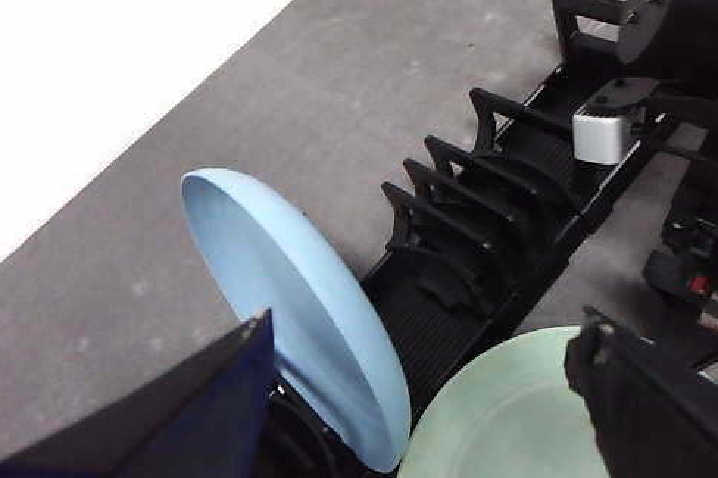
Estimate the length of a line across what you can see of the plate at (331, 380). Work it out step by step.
Physical size ≈ 17.8 cm
Edges: (201, 169), (405, 443)
Size in the image = sqrt((405 - 201)^2 + (443 - 169)^2) = 342 px
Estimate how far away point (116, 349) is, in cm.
57.7
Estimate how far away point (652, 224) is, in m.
0.456
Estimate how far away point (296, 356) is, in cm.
46.4
